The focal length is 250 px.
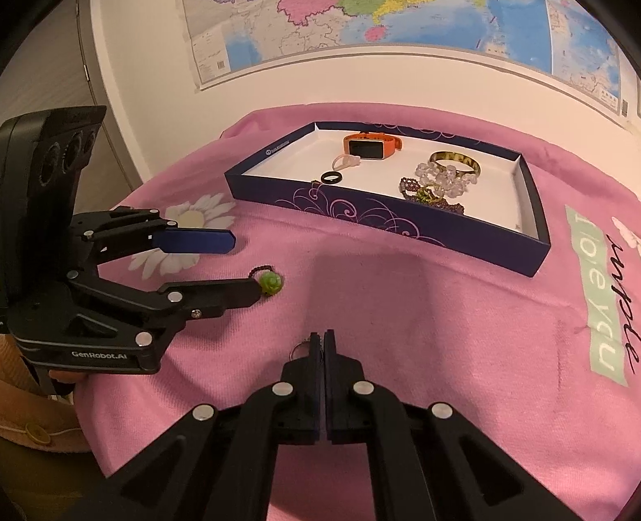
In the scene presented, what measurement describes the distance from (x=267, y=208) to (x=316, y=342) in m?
0.162

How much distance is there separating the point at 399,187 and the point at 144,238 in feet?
0.720

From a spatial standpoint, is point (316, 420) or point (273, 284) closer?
point (316, 420)

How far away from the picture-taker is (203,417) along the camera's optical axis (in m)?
0.060

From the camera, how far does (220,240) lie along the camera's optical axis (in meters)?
0.171

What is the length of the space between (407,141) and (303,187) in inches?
7.27

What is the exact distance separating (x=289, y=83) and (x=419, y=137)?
308mm

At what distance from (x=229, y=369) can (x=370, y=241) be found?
127 millimetres

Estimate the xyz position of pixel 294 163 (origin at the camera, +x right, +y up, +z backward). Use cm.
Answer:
(-3.3, 12.5, -30.5)

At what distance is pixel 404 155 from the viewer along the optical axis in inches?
11.05

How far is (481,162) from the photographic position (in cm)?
24.9

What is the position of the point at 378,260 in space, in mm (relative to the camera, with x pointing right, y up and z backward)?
(39, 0, -167)

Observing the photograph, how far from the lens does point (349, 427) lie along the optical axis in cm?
6.4

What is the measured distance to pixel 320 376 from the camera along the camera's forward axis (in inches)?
3.51

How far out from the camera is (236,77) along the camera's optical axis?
0.460m

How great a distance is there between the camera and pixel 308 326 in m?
0.140

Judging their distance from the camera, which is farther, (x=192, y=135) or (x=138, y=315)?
(x=192, y=135)

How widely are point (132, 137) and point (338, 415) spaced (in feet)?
4.768

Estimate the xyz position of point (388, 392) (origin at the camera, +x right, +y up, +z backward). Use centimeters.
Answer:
(2.3, -4.3, -7.2)

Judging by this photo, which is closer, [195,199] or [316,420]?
[316,420]

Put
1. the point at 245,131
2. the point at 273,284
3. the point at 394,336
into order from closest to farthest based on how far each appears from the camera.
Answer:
the point at 394,336
the point at 273,284
the point at 245,131

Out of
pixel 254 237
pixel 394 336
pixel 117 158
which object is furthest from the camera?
pixel 117 158

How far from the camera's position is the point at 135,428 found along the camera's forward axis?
9.6cm
